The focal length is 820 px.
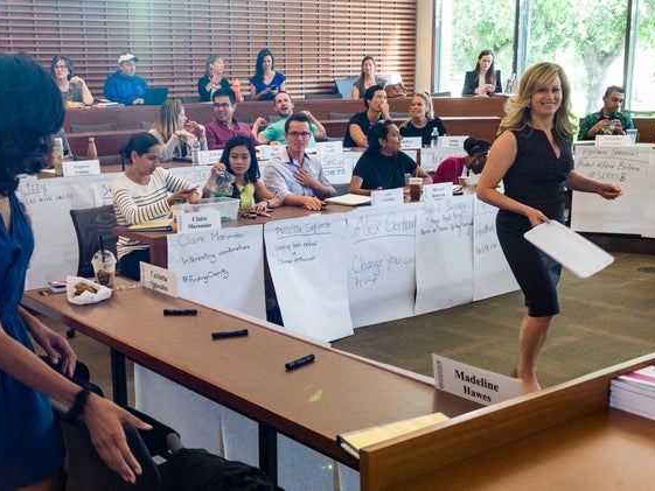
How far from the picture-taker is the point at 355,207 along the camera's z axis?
15.0ft

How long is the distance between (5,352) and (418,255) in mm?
3674

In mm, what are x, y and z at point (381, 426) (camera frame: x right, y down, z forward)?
(110, 370, 1675)

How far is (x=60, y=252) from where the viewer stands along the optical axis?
16.8 feet

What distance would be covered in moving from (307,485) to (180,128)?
4.22 metres

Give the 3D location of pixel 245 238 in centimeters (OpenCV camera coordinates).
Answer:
(-41, -3, 405)

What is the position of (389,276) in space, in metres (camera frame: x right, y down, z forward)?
(0.36, 0.18, 4.77)

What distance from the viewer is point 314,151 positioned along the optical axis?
6433 millimetres

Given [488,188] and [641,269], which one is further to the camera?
[641,269]

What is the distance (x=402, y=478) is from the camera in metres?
1.33

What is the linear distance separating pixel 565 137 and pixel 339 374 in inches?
68.6

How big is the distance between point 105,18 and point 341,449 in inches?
369

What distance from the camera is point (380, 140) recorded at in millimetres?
5007

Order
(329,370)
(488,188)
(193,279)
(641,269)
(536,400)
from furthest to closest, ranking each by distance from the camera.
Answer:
(641,269)
(193,279)
(488,188)
(329,370)
(536,400)

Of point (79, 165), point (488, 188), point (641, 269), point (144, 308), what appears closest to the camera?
point (144, 308)

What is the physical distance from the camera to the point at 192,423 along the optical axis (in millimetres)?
2635

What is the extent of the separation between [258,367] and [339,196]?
299 centimetres

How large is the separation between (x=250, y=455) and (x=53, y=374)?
1.17 m

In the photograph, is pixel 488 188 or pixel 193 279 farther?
pixel 193 279

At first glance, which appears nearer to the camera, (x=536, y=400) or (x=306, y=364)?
(x=536, y=400)

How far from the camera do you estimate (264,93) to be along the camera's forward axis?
9.18 metres

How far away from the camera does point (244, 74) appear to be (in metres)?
11.2

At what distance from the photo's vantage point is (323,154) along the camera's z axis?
6422mm
